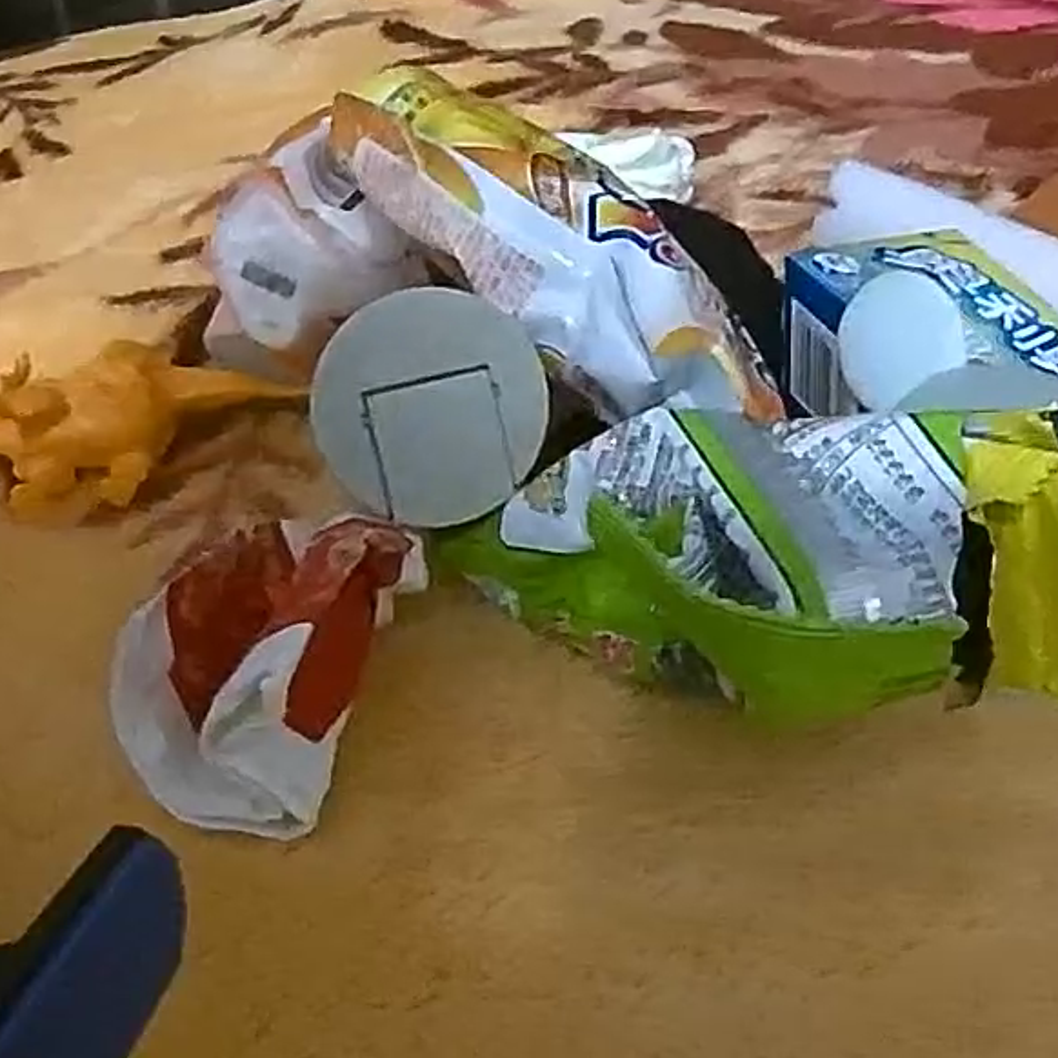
Up or down in the image: which way must the red-and-white wrapper @ (259, 660) move to reach the blue-white carton @ (969, 333)? Format: JSON
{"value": "up"}

Using the red-and-white wrapper @ (259, 660) as the anchor, say whether the orange-white chip bag @ (549, 224) is right or left of it in the image. Format: JSON
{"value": "right"}

Measured against the red-and-white wrapper @ (259, 660), does the grey paper cup sit left or right in the frame? Format: JSON
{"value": "right"}

in this photo, which way does the red-and-white wrapper @ (259, 660) have to slide to end up at the blue-white carton @ (969, 333): right or left? Format: JSON
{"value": "right"}

